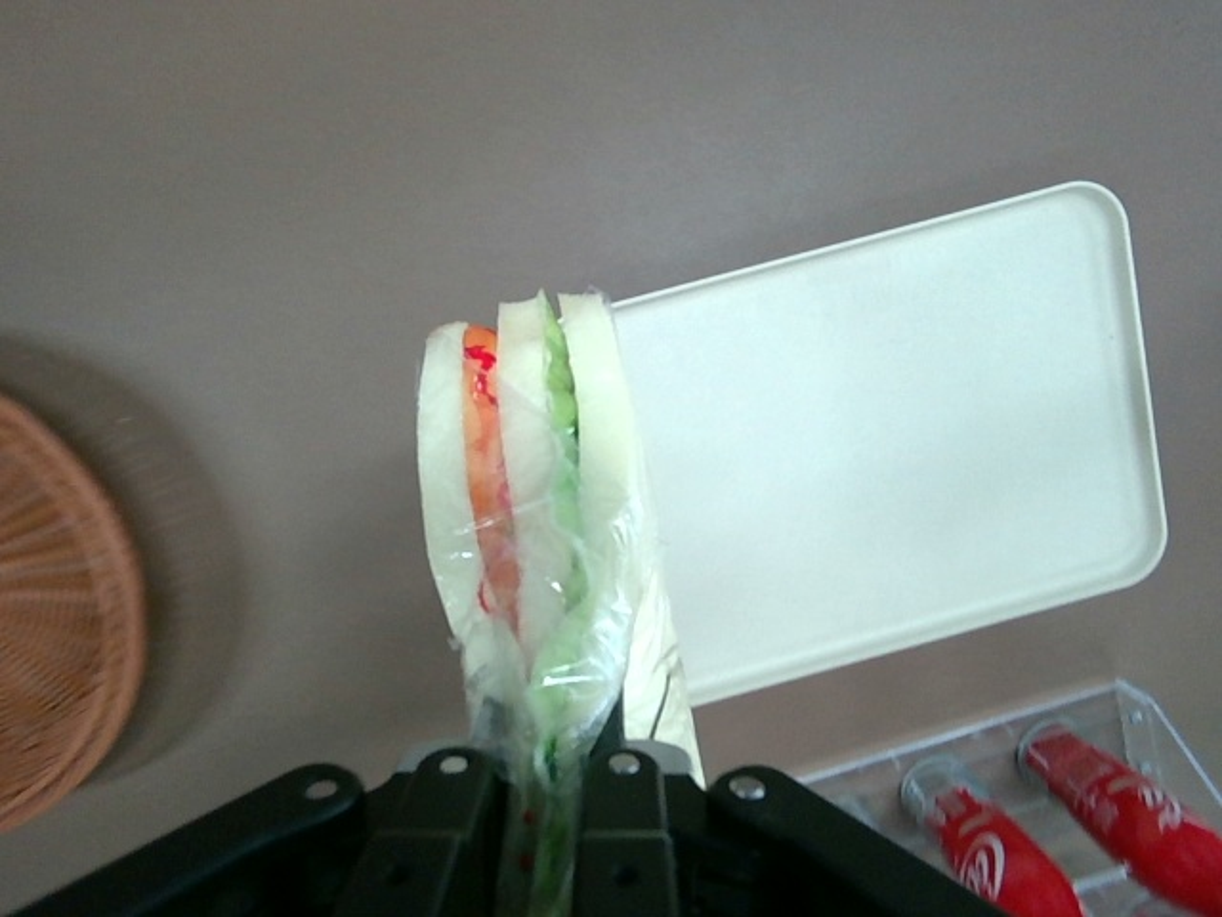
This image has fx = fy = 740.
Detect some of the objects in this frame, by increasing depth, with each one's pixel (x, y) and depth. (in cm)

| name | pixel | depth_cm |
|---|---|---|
| brown wicker basket | [73, 606] | 45.2 |
| white rectangular tray | [860, 449] | 47.5 |
| clear plastic container | [1119, 719] | 51.5 |

